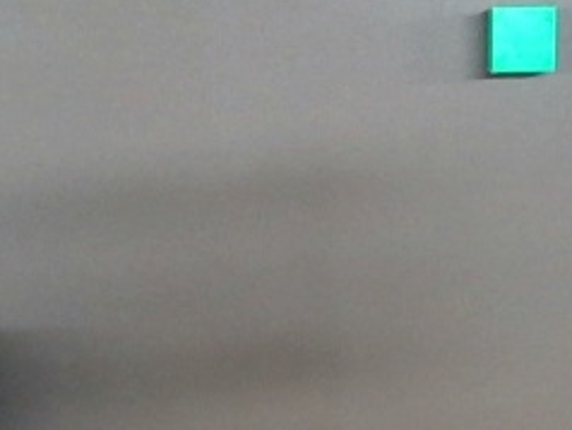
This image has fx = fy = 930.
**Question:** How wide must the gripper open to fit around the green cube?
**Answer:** 4 cm

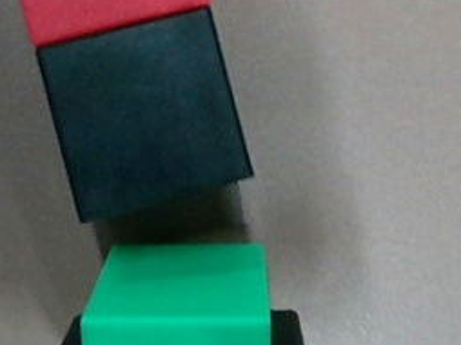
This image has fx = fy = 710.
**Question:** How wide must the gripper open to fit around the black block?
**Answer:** 3 cm

